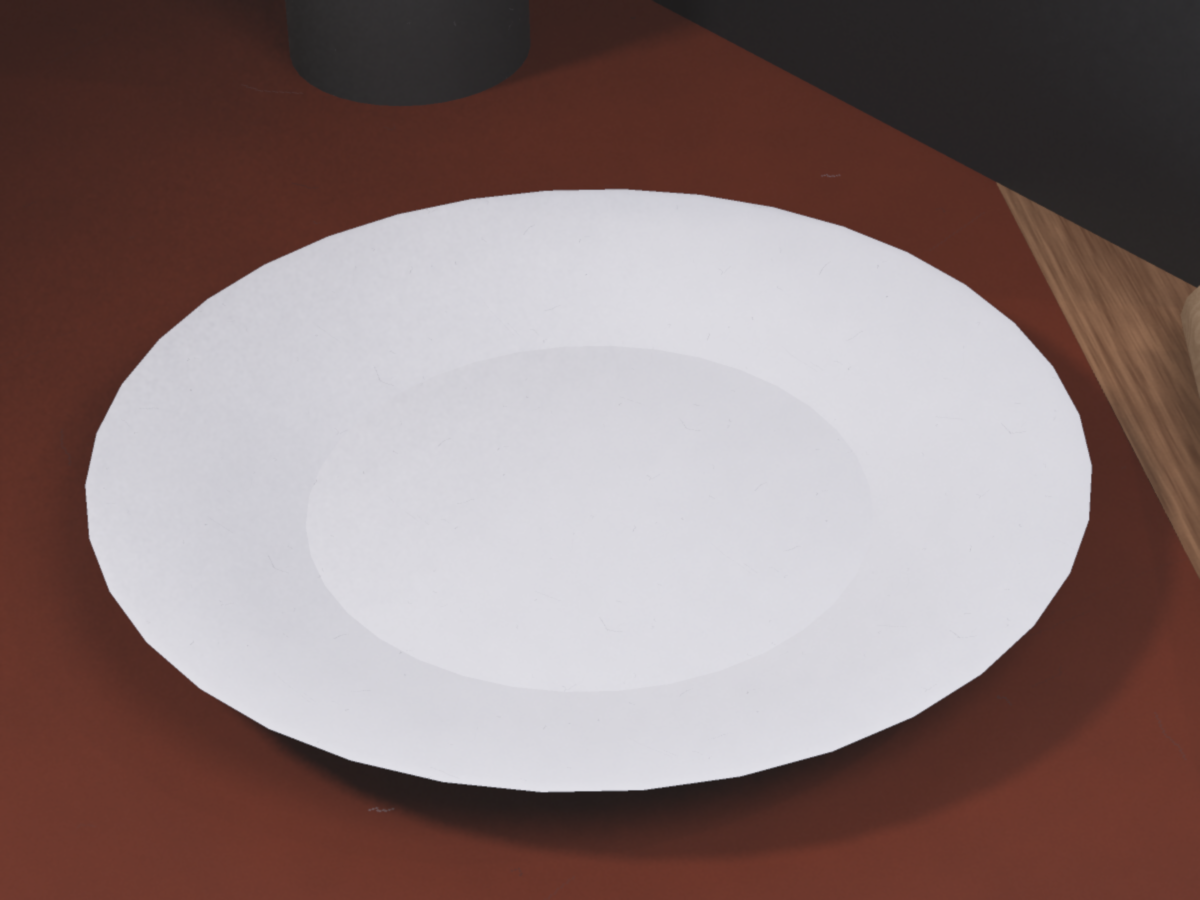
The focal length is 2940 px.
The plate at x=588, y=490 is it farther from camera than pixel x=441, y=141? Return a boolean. False
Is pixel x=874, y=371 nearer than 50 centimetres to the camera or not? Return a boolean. False
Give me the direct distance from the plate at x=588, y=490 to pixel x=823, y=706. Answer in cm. Around 10.9 centimetres.
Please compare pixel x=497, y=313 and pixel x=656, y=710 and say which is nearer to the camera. Pixel x=656, y=710.
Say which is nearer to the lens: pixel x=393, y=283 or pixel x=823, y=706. Pixel x=823, y=706.
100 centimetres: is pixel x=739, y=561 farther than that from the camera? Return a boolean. False
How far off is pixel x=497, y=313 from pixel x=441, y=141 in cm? Around 10.8 centimetres.
